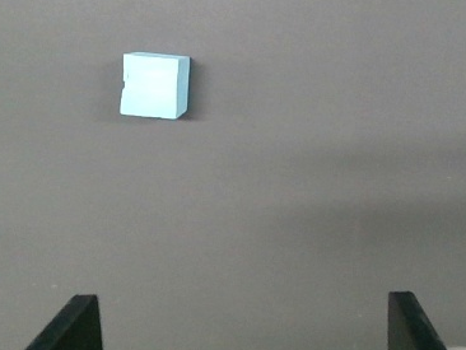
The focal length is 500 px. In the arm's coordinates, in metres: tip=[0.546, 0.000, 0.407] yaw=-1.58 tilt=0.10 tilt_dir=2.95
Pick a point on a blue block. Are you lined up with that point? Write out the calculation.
Blue block: at (155, 77)
Spot straight below the gripper: (275, 126)
Error right in the image ≈ -0.119 m
Error up in the image ≈ 0.064 m
Image right, in the arm's axes = (cos(yaw), sin(yaw)) = (cos(-1.58), sin(-1.58)) = (-0.009, -1.000)
Image up, in the arm's axes = (-sin(yaw), cos(yaw)) = (1.000, -0.009)
Move = error right · image right + error up · image up = -0.119 · (-0.009, -1.000) + 0.064 · (1.000, -0.009) = (0.065, 0.118) m
Target = tip + move = (0.546, 0.000) + (0.065, 0.118) = (0.611, 0.118) m
Length of the move = √(0.065² + 0.118²) = 0.135 m
Lined up (within 0.02 m)? 0.135 ≥ 0.02, so no
